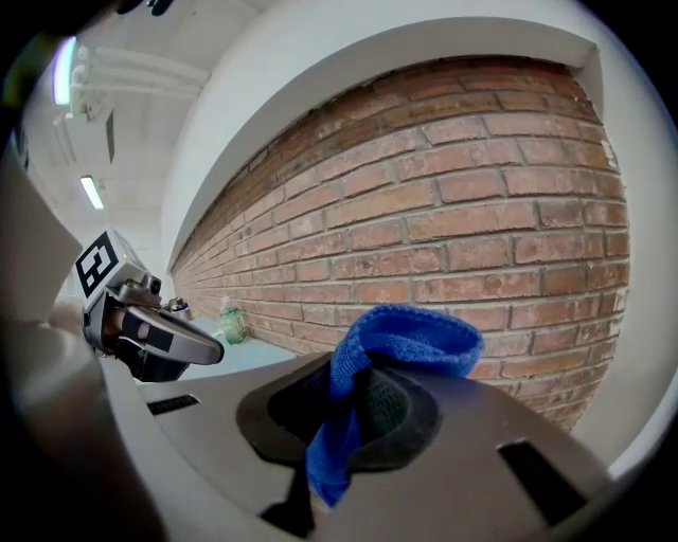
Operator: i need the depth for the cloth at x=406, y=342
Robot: Around 83 millimeters.
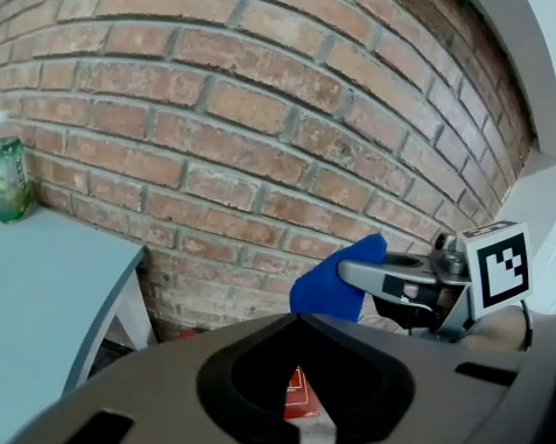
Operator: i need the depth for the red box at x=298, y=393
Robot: Around 325 millimeters.
